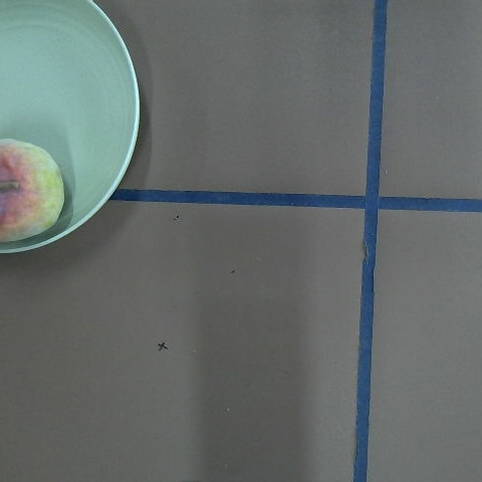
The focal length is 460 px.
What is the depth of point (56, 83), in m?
0.391
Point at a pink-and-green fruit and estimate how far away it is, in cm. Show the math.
Position in the image: (21, 180)
Edge pixels: (22, 142), (22, 238)
Apparent span = 238 − 142 = 96 px
True span ≈ 7.1 cm
Depth = focal length × true span / apparent span = 460 × 7.1 / 96 = 34.0 cm
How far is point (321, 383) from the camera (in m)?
0.371
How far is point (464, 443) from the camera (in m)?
0.361
